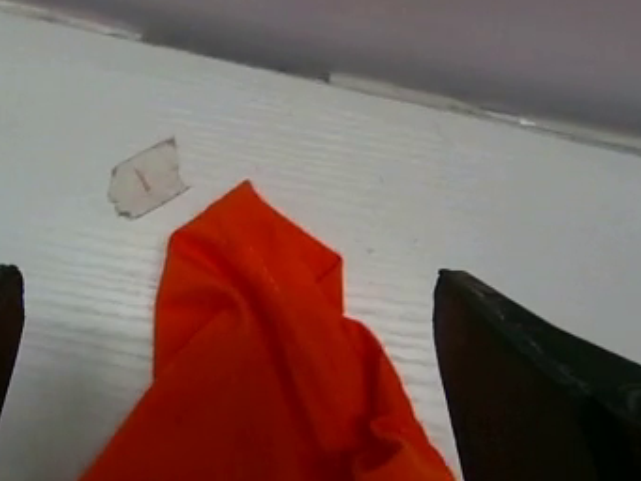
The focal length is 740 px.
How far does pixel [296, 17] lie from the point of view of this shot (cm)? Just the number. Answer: 25.9
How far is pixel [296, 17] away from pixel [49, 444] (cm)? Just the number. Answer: 16.8
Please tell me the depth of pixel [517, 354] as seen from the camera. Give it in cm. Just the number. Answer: 10.5
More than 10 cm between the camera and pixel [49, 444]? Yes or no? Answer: yes
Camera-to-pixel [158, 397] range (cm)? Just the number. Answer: 24.1
